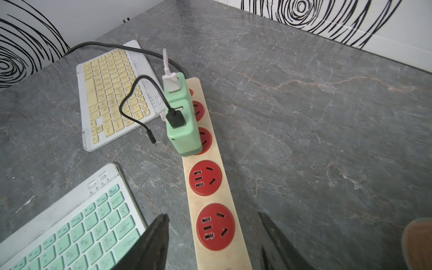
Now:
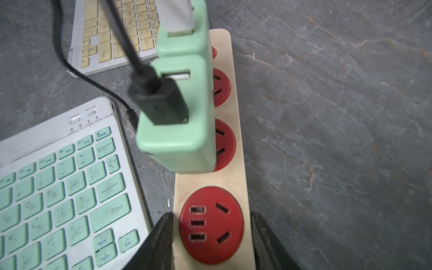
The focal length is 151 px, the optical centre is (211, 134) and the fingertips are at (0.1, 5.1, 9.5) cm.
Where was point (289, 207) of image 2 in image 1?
[244, 210]
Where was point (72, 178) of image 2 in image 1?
[97, 227]
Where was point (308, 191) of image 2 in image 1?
[255, 196]
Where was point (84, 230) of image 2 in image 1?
[111, 261]
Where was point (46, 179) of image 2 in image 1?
[78, 233]
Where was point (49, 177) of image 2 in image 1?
[80, 231]
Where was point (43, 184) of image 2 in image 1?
[77, 237]
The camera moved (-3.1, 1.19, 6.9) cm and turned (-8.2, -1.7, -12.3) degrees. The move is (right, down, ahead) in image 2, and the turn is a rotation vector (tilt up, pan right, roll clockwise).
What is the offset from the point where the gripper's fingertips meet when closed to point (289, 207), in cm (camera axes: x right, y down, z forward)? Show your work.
Same point in image 1: (244, 210)
Lens distortion: small
With the camera's turn undone = (244, 210) rotated by (8.2, 1.7, 12.3) degrees = (233, 190)
Shift in x = 233 - 289 = -56 px
Pixels from centre = 233 - 211 = 22 px
Depth = (focal length × move right - pixels from centre × move ahead) / shift = (151 × (-3.1) - 22 × 6.9) / (-56) = (-468.1 - 151.8) / (-56) = -619.9 / (-56) = 11.1 cm
Right of the camera ≈ 5.8 cm
Down from the camera ≈ 5.0 cm
Offset = (right, down, depth) - fingertips = (5.8, 5.0, 11.1) - (0.1, 5.1, 9.5) = (5.7, -0.1, 1.6) cm
If I closed now, would that point be between the fingertips? no
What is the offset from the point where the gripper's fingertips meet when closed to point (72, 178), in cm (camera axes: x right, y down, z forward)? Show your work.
Same point in image 1: (97, 227)
Lens distortion: small
With the camera's turn undone = (97, 227) rotated by (8.2, 1.7, 12.3) degrees = (97, 175)
Shift in x = 97 - 72 = 25 px
Pixels from centre = 97 - 211 = -114 px
Depth = (focal length × move right - pixels from centre × move ahead) / shift = (151 × (-3.1) - (-114) × 6.9) / 25 = (-468.1 - (-786.6)) / 25 = 318.5 / 25 = 12.7 cm
Right of the camera ≈ -11.7 cm
Down from the camera ≈ 3.5 cm
Offset = (right, down, depth) - fingertips = (-11.7, 3.5, 12.7) - (0.1, 5.1, 9.5) = (-11.8, -1.6, 3.2) cm
If I closed now, would that point be between the fingertips? no
